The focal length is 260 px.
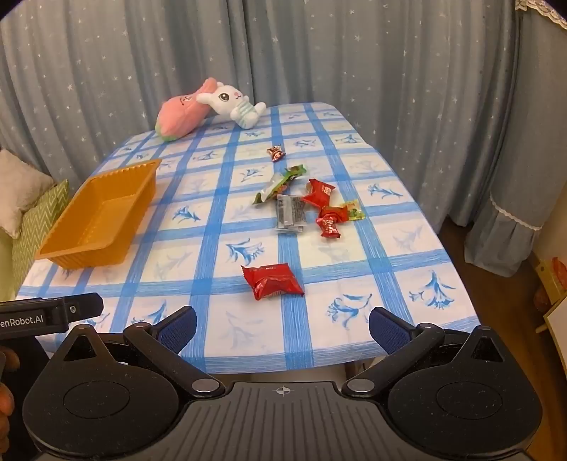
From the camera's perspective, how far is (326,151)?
568 mm

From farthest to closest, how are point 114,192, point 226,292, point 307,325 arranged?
point 114,192 → point 226,292 → point 307,325

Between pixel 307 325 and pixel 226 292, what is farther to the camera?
pixel 226 292

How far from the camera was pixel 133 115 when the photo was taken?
2.838 ft

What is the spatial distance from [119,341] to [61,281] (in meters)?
0.458

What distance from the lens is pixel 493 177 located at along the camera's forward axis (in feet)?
3.388

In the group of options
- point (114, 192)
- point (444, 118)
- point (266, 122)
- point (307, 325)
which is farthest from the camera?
point (444, 118)

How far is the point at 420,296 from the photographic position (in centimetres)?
28.7

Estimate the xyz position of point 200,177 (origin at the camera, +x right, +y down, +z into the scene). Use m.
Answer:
(-0.178, -0.150, 0.548)

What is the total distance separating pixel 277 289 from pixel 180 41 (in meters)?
1.003

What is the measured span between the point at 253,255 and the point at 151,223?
224 millimetres

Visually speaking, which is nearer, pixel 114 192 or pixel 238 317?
pixel 238 317

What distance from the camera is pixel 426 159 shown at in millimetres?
1113

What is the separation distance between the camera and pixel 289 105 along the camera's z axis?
2.824ft

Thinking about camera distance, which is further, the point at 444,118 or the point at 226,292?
the point at 444,118

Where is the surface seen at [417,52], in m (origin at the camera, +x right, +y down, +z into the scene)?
(0.556, -0.795, 0.768)

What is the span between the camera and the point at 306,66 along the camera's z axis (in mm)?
835

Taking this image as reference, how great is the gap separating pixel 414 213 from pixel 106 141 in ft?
3.961

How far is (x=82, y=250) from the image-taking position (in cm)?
32.0

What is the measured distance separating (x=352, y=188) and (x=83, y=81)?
1136 mm

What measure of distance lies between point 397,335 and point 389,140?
47.26 inches

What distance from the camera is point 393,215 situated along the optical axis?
39.6 centimetres

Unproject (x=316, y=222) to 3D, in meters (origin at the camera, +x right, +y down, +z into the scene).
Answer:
(0.049, -0.034, 0.384)
